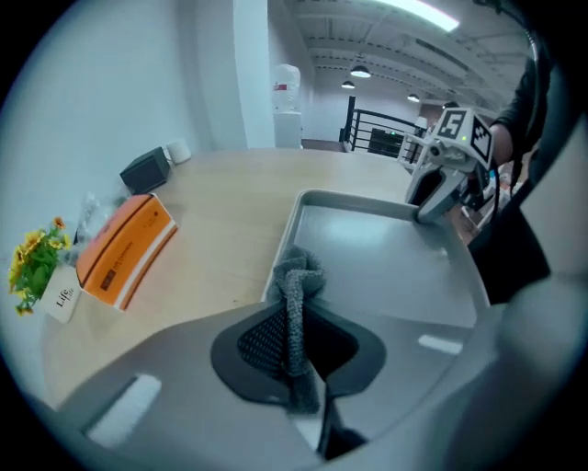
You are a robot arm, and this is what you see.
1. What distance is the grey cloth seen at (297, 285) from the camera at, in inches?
Somewhere near 4.0 in.
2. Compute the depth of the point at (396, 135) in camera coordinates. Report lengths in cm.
Roughly 265.8 cm from the viewpoint.
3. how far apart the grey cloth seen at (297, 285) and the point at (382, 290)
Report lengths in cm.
Close to 8.8 cm.
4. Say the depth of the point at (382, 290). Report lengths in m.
Roughly 0.118 m.
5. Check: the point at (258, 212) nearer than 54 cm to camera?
yes
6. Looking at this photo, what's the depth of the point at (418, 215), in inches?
About 6.7 in from the camera.
